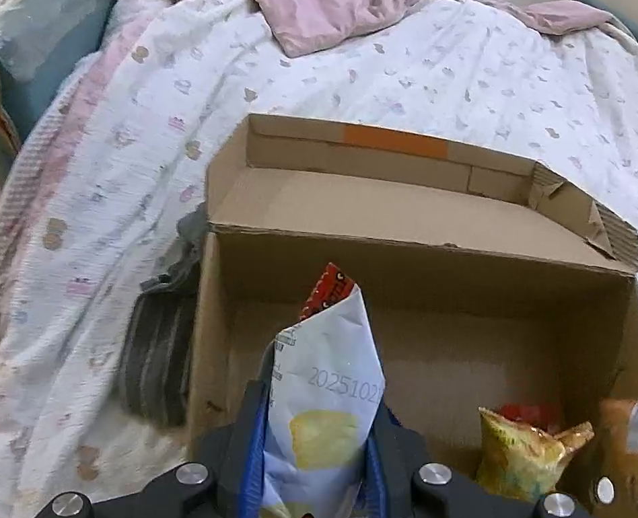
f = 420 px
Which sits further from the lens, the patterned bedspread near <443, 68> or the dark striped cloth near <161, 350>?
the patterned bedspread

Which one is more in the foreground, the cardboard box near <416, 270> or the red packet near <531, 412>?
the cardboard box

What depth does the camera see the yellow crinkled packet near <524, 451> at?
213 millimeters

What is the depth value of the surface at <517, 336>?
309 millimeters

Which is nearer to the camera, would you say: the surface at <590, 279> or the surface at <97, 134>?
the surface at <590, 279>

Give me the depth of the surface at <515, 288>.
257 millimeters

